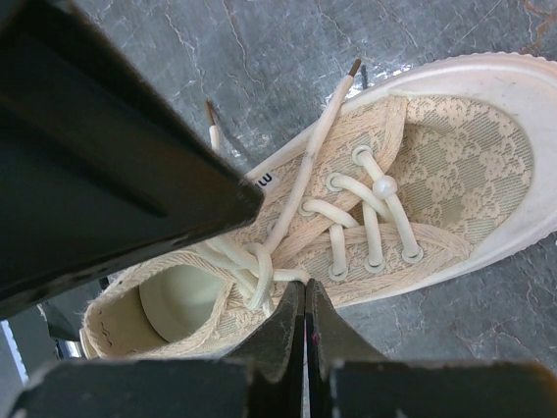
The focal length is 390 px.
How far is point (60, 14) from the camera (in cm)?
7.3
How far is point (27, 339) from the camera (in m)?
0.32
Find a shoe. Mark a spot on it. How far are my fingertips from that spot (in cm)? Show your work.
Where the fingertips would meet: pixel (306, 290), depth ≈ 14.9 cm
Shoe: pixel (422, 181), depth ≈ 16.9 cm
Forward = object depth - fingertip depth = 16.9 - 14.9 = 2.0 cm
Right of the fingertips ≈ 5.1 cm
Down from the fingertips ≈ -4.5 cm
Distance = √(forward² + right² + down²) = √(2.0² + 5.1² + (-4.5)²) = 7.1 cm
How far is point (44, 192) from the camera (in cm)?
8.2
